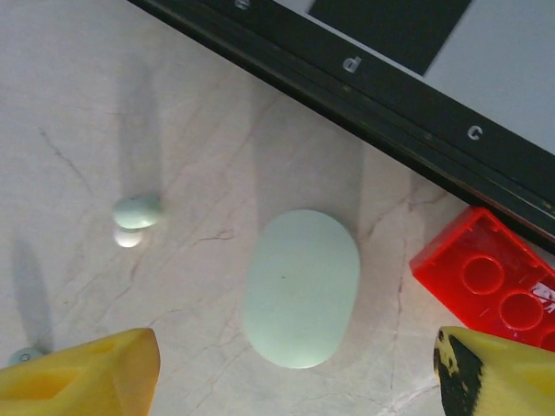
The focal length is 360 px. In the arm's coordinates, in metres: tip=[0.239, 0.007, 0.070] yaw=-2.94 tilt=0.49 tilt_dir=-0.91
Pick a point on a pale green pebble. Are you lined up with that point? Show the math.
Pale green pebble: pixel (138, 211)
Going straight down, the gripper lands at: (318, 307)
Gap right in the image ~ -0.081 m
Gap up in the image ~ 0.034 m
Image right, in the arm's axes = (cos(yaw), sin(yaw)) = (cos(-2.94), sin(-2.94)) = (-0.980, -0.200)
Image up, in the arm's axes = (-sin(yaw), cos(yaw)) = (0.200, -0.980)
Move = gap right * image right + gap up * image up = -0.081 * (-0.980, -0.200) + 0.034 * (0.200, -0.980) = (0.086, -0.017) m
Target = tip + move = (0.239, 0.007) + (0.086, -0.017) = (0.325, -0.010) m
Distance to move = sqrt(0.086**2 + (-0.017)**2) = 0.088 m
Lined up (within 0.02 m)? 0.088 >= 0.02, so no
